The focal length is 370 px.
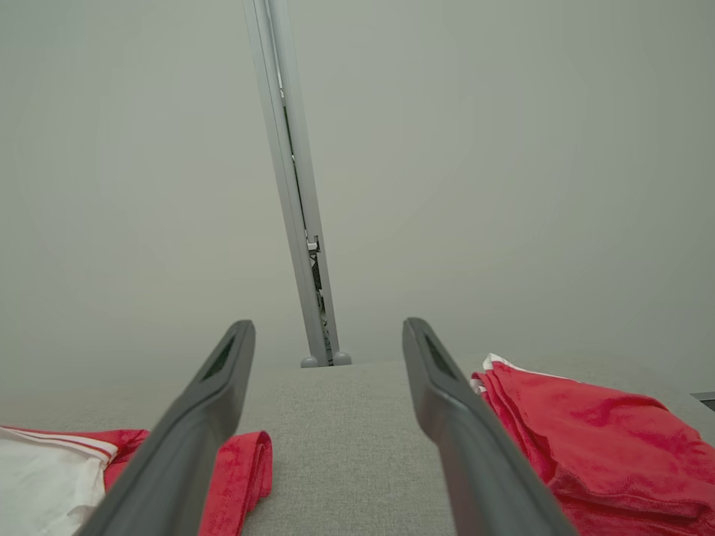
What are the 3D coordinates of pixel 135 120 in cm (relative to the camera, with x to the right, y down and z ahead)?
(-41.4, -27.6, 66.7)

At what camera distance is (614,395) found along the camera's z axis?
0.31 metres

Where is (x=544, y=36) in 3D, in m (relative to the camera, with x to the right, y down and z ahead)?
(0.305, -0.379, 0.646)

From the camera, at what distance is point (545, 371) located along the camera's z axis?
1.420 feet

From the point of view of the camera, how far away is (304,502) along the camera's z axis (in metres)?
0.26

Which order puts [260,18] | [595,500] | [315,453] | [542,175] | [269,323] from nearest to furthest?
[595,500] → [315,453] → [260,18] → [542,175] → [269,323]

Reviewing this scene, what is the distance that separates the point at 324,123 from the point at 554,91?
1.294 ft

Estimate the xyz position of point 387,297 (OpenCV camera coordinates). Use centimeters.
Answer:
(6.1, 6.3, 76.2)

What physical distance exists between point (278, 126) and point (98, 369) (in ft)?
2.24

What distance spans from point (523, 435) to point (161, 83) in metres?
0.77

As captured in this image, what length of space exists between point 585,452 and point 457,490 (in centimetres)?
23.3

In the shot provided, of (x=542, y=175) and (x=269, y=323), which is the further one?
(x=269, y=323)

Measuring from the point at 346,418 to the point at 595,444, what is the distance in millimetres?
207

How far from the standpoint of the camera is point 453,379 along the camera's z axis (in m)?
0.08

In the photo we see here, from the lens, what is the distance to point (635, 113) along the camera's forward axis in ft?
2.19

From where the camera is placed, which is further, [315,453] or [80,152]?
[80,152]

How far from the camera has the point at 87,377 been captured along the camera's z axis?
2.583 ft

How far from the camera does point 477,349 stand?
780 millimetres

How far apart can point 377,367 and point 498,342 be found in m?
0.40

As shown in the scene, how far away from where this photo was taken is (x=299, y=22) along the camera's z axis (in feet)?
2.12

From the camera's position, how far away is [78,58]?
63.7cm

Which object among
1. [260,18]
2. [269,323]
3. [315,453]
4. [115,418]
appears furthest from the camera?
[269,323]

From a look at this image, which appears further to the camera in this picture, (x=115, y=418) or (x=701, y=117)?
(x=701, y=117)
